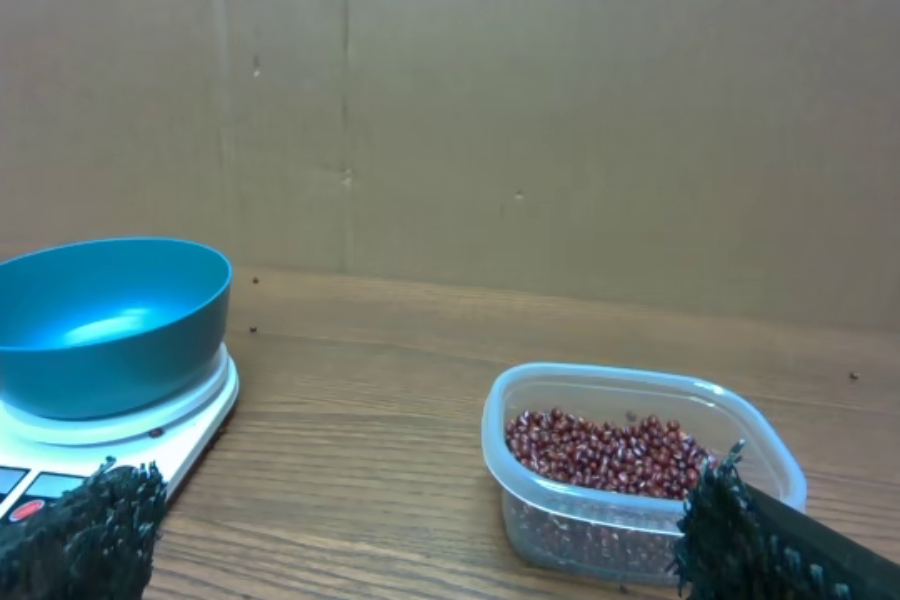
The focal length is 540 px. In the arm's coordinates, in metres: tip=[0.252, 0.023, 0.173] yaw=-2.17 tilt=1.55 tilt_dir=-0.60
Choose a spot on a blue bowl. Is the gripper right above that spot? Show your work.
Blue bowl: pixel (84, 327)
Where the gripper would land: below the picture
Gap right in the picture ≈ -0.257 m
Gap up in the picture ≈ 0.284 m
Picture right, in the arm's axes = (cos(yaw), sin(yaw)) = (cos(-2.17), sin(-2.17)) = (-0.564, -0.826)
Picture up, in the arm's axes = (-sin(yaw), cos(yaw)) = (0.826, -0.564)
Move = gap right · picture right + gap up · picture up = -0.257 · (-0.564, -0.826) + 0.284 · (0.826, -0.564) = (0.380, 0.052) m
Target = tip + move = (0.252, 0.023) + (0.380, 0.052) = (0.632, 0.075) m
Distance to move = √(0.380² + 0.052²) = 0.384 m
Lined up (within 0.02 m)? 0.384 ≥ 0.02, so no
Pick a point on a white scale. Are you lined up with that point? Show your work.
White scale: pixel (12, 457)
Where the gripper would land: below the picture
Gap right in the picture ≈ -0.239 m
Gap up in the picture ≈ 0.171 m
Picture right, in the arm's axes = (cos(yaw), sin(yaw)) = (cos(-2.17), sin(-2.17)) = (-0.564, -0.826)
Picture up, in the arm's axes = (-sin(yaw), cos(yaw)) = (0.826, -0.564)
Move = gap right · picture right + gap up · picture up = -0.239 · (-0.564, -0.826) + 0.171 · (0.826, -0.564) = (0.276, 0.101) m
Target = tip + move = (0.252, 0.023) + (0.276, 0.101) = (0.528, 0.124) m
Distance to move = √(0.276² + 0.101²) = 0.294 m
Lined up (within 0.02 m)? 0.294 ≥ 0.02, so no
